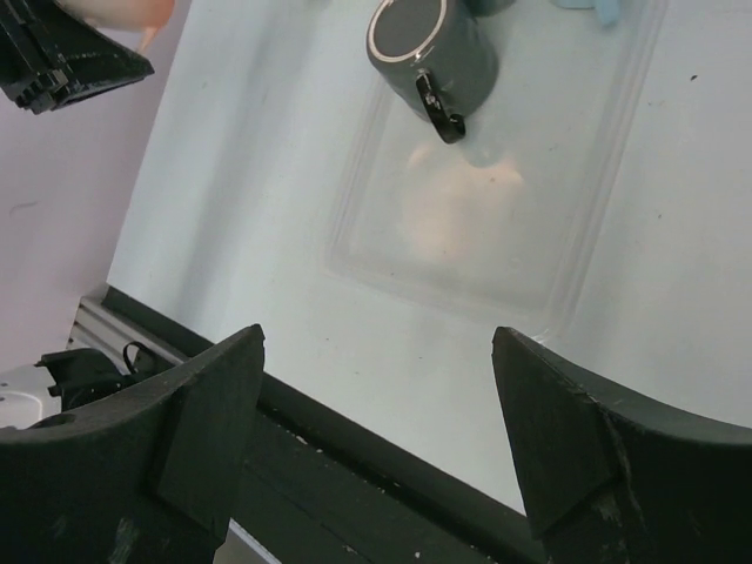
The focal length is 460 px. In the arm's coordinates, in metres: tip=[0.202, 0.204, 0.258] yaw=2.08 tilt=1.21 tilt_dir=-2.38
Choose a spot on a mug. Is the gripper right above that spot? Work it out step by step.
Mug: at (427, 46)
Where the gripper would land: (559, 371)
Gap right in the picture ≈ -0.048 m
Gap up in the picture ≈ 0.240 m
Picture right, in the arm's axes = (cos(yaw), sin(yaw)) = (cos(2.08), sin(2.08)) = (-0.487, 0.873)
Picture up, in the arm's axes = (-sin(yaw), cos(yaw)) = (-0.873, -0.487)
Move = gap right × picture right + gap up × picture up = -0.048 × (-0.487, 0.873) + 0.240 × (-0.873, -0.487) = (-0.186, -0.159) m
Goal = tip + move = (0.202, 0.204) + (-0.186, -0.159) = (0.016, 0.045) m
Distance to move = √((-0.186)² + (-0.159)²) = 0.245 m
Lined up (within 0.02 m)? 0.245 ≥ 0.02, so no
